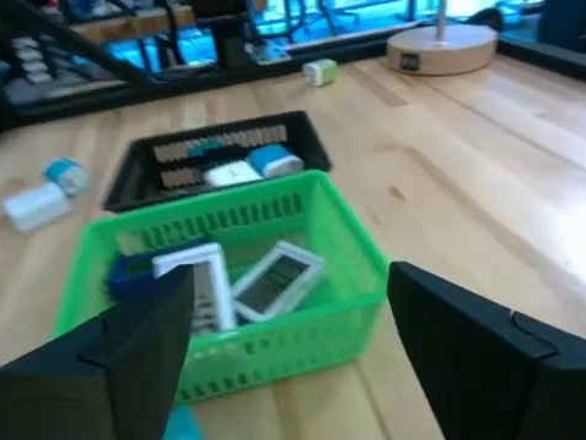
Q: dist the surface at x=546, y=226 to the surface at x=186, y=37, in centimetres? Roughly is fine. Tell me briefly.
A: Around 148 cm.
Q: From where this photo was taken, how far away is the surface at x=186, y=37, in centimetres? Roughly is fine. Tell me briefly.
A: It's 146 cm away.
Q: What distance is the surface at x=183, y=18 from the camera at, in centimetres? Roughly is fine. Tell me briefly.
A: 143 cm or so.
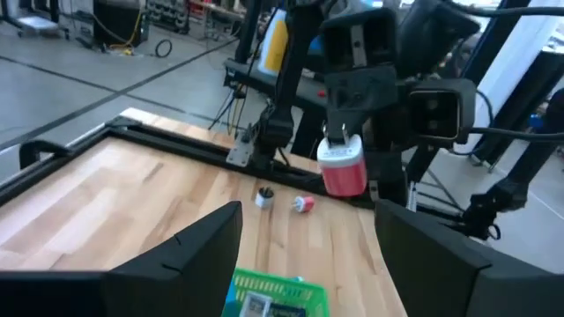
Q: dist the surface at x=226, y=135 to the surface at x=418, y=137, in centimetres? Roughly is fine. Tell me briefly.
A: Around 65 cm.
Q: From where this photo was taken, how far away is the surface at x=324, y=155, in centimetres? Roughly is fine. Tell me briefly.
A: It's 19 cm away.
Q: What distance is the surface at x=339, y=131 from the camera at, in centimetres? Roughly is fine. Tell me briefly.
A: 20 cm or so.
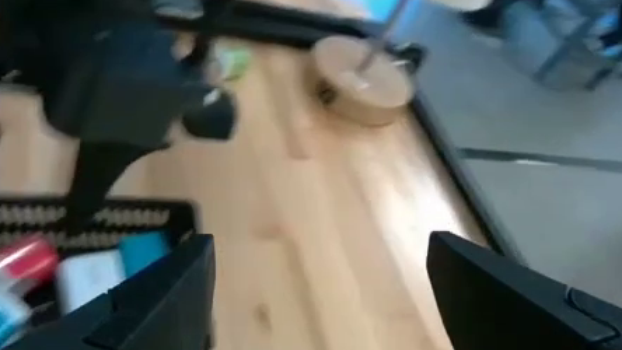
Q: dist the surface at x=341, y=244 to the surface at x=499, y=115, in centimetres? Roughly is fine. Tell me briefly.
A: Around 242 cm.
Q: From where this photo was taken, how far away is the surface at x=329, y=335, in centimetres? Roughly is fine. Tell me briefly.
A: It's 36 cm away.
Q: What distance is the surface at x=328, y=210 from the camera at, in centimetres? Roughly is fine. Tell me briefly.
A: 45 cm or so.
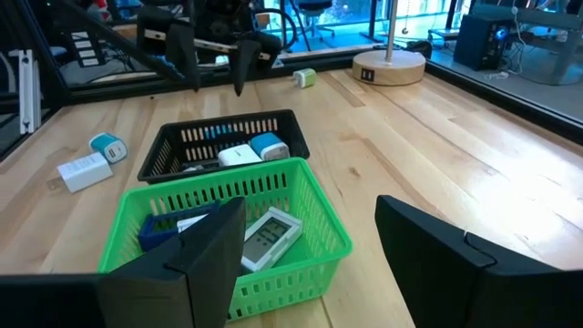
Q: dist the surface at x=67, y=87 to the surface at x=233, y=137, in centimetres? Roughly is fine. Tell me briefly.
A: Around 44 cm.
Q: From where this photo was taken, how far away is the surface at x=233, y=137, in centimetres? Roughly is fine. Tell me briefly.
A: It's 36 cm away.
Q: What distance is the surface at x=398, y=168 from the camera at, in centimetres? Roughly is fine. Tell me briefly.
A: 34 cm or so.
